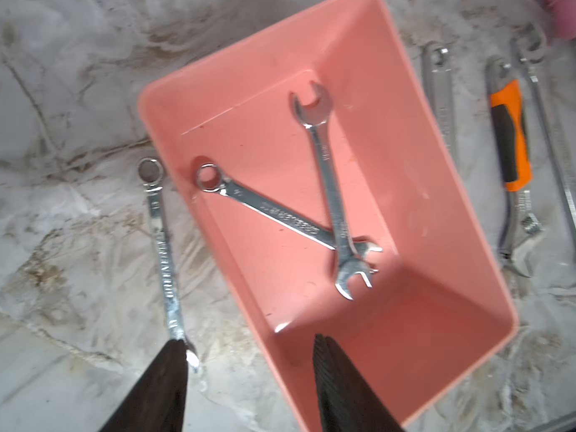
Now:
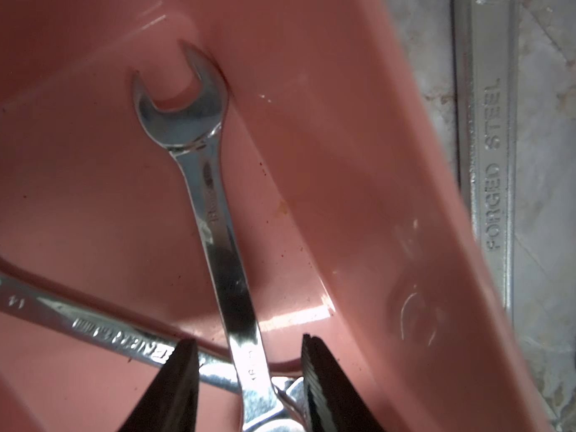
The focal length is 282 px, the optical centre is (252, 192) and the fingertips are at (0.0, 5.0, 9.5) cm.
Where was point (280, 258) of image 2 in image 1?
[352, 184]
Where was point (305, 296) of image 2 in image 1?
[364, 204]
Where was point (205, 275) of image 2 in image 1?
[318, 189]
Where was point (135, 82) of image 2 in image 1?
[292, 96]
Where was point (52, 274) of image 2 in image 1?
[248, 183]
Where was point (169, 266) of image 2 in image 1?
[302, 183]
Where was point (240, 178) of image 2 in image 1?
[335, 143]
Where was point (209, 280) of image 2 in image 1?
[320, 192]
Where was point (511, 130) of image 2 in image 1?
[453, 128]
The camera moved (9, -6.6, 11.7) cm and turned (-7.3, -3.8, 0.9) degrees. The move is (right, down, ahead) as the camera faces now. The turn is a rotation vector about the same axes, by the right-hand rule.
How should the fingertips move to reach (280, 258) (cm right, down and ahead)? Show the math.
In image 1: (352, 184)
Lens distortion: small
Corrected for the turn = (352, 184) rotated by (7.3, 3.8, -0.9) degrees = (375, 145)
Disparity in y = 145 - 258 = -113 px
Pixels from centre = 145 - 192 = -47 px
Depth = (focal length · move down - pixels from centre · move ahead) / disparity = (282 · (-6.6) - (-47) · 11.7) / (-113) = (-1861.2 - (-549.9)) / (-113) = -1311.3 / (-113) = 11.6 cm
Right of the camera ≈ 1.1 cm
Down from the camera ≈ 2.5 cm
From the fingertips = (right, down, depth) - fingertips = (1.1, 2.5, 11.6) - (0.0, 5.0, 9.5) = (1.1, -2.5, 2.1) cm
Between the fingers? no
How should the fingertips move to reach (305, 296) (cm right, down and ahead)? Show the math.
In image 1: (364, 204)
Lens distortion: small
Corrected for the turn = (364, 204) rotated by (7.3, 3.8, -0.9) degrees = (387, 166)
Disparity in y = 166 - 296 = -130 px
Pixels from centre = 166 - 192 = -26 px
Depth = (focal length · move down - pixels from centre · move ahead) / disparity = (282 · (-6.6) - (-26) · 11.7) / (-130) = (-1861.2 - (-304.2)) / (-130) = -1557 / (-130) = 12.0 cm
Right of the camera ≈ 2.2 cm
Down from the camera ≈ 4.1 cm
From the fingertips = (right, down, depth) - fingertips = (2.2, 4.1, 12.0) - (0.0, 5.0, 9.5) = (2.2, -0.9, 2.5) cm
Between the fingers? no
